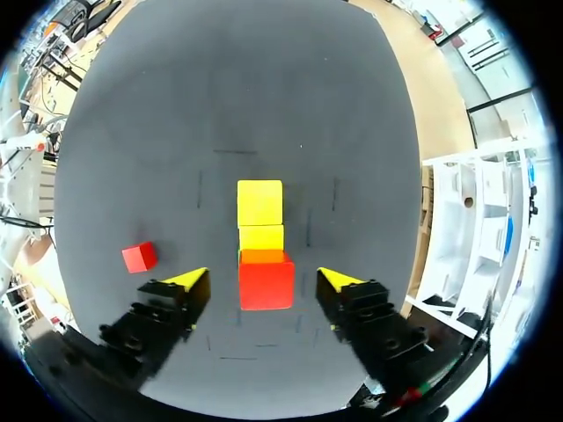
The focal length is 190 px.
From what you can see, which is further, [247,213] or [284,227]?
[284,227]

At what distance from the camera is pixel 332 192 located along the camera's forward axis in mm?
219

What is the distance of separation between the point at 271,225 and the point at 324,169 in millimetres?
127

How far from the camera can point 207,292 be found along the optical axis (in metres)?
0.098

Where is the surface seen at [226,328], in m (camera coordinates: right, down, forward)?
(-0.059, 0.168, 0.207)

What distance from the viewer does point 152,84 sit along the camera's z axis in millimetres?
190

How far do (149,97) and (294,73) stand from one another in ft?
0.683

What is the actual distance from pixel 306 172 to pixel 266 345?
246mm

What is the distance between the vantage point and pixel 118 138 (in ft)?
0.611

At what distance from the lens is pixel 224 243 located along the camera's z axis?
20.6 cm

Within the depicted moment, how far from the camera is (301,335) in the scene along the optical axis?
21.9cm

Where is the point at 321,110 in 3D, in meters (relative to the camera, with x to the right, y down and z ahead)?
(0.067, -0.125, 0.216)

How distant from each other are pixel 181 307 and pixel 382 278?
0.902ft

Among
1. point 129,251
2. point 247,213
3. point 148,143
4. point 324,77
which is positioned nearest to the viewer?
point 247,213

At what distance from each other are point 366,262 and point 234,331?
0.678ft

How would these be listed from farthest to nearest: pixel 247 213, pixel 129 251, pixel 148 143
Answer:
pixel 148 143 → pixel 129 251 → pixel 247 213

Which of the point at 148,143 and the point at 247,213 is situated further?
the point at 148,143

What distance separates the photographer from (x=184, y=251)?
7.90 inches

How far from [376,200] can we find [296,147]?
0.131 meters

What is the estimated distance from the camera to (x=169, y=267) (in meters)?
0.199

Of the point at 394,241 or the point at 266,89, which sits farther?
the point at 394,241

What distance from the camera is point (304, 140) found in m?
0.214

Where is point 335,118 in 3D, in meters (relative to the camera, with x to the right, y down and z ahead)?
(0.087, -0.116, 0.218)
